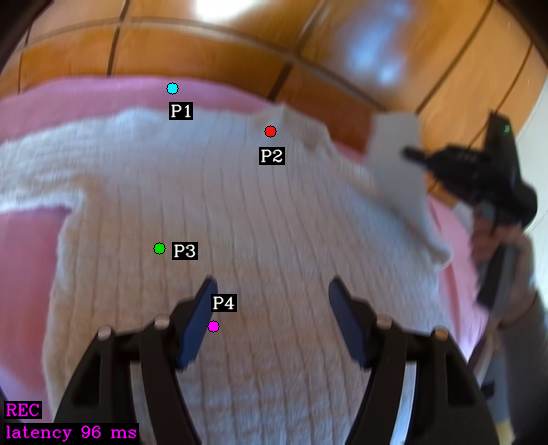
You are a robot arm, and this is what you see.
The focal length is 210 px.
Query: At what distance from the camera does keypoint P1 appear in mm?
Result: around 281 mm
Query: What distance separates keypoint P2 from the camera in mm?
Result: around 258 mm
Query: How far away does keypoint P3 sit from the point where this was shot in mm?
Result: around 127 mm
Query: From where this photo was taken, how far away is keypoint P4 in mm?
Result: around 112 mm
